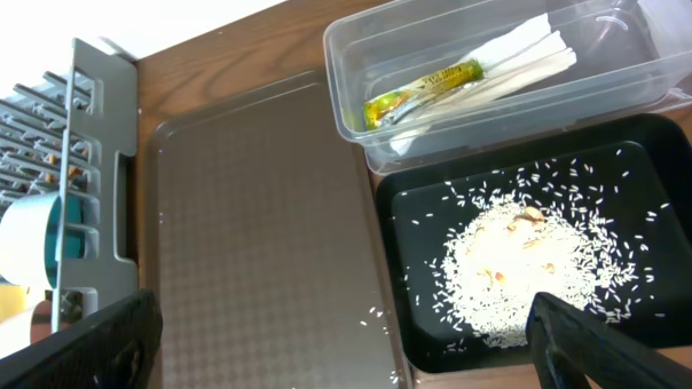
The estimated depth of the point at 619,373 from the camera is 7 cm.
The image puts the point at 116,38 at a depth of 53 cm.
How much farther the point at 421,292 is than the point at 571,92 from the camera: 6 cm.
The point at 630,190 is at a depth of 35 cm.
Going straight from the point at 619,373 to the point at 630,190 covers 36 cm.
